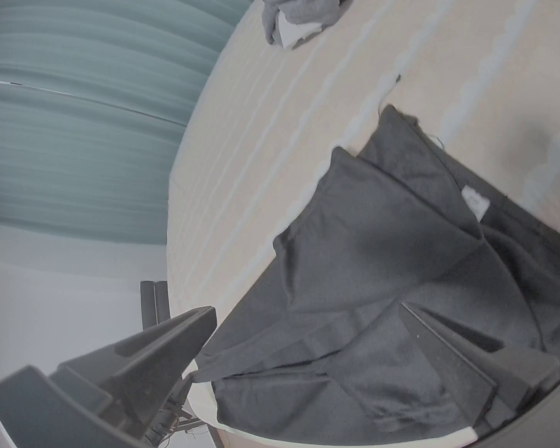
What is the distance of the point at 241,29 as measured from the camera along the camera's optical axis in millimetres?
628

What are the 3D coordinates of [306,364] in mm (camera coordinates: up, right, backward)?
(-156, 25, -197)

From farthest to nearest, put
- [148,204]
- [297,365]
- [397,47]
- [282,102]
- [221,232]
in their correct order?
1. [148,204]
2. [221,232]
3. [282,102]
4. [297,365]
5. [397,47]

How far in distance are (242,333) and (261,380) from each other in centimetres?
8.0

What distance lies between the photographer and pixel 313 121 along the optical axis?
0.739 ft

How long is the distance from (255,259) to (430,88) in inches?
11.65

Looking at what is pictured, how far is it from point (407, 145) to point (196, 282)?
592 millimetres

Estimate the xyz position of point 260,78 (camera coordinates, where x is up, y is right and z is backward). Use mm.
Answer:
(306, -48, -365)

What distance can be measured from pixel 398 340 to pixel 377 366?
2.8 cm

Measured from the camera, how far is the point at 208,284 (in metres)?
0.465

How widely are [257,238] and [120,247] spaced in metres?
2.524

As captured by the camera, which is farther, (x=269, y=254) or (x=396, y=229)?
(x=269, y=254)

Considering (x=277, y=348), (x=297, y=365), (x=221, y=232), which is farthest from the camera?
(x=221, y=232)

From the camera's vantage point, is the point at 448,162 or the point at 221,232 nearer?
the point at 448,162

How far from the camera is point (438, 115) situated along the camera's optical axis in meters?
0.114

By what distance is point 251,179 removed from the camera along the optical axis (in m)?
0.335

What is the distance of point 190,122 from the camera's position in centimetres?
108.1

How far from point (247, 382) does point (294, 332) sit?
179 millimetres

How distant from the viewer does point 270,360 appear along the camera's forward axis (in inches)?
9.66

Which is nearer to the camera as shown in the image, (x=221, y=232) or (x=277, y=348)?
(x=277, y=348)

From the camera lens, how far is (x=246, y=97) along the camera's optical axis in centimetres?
40.9

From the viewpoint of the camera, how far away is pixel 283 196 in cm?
25.7

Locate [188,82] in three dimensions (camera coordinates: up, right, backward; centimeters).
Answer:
(92.6, -64.3, -110.3)
